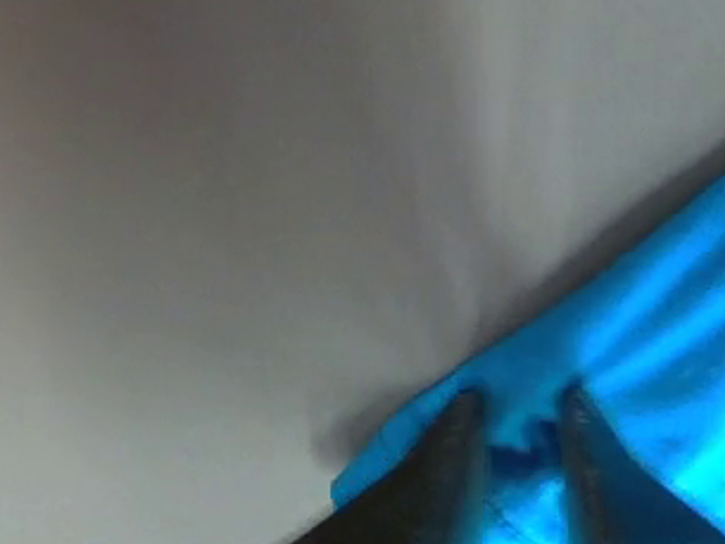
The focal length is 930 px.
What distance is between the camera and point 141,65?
4.76 inches

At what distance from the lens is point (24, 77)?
12.4 centimetres

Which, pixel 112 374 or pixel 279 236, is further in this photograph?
pixel 112 374

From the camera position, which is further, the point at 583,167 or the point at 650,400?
the point at 650,400

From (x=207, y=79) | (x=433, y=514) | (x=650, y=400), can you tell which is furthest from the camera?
(x=650, y=400)

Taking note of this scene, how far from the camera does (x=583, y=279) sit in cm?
13.4

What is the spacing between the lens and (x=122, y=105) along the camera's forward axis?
0.410ft

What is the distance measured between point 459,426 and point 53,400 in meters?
0.074

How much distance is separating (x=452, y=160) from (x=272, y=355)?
0.154ft

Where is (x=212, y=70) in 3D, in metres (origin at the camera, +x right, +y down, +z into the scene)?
(-0.018, -0.025, 0.120)

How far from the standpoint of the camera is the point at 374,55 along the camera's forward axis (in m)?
0.116

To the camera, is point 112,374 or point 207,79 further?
point 112,374

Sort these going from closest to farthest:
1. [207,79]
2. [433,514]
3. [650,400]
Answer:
[433,514], [207,79], [650,400]

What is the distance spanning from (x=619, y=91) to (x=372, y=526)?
2.43 inches

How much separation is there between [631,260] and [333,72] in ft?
0.158

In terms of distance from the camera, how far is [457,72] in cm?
11.5

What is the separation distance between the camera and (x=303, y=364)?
15.2 centimetres

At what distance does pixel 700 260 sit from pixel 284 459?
0.268 feet

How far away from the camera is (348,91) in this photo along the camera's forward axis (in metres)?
0.119

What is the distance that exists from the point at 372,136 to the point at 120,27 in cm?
3.3

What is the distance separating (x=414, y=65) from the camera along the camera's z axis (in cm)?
11.6

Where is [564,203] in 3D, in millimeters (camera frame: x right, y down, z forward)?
(28, -10, 126)

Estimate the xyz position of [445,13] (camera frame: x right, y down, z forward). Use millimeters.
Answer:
(10, -31, 111)
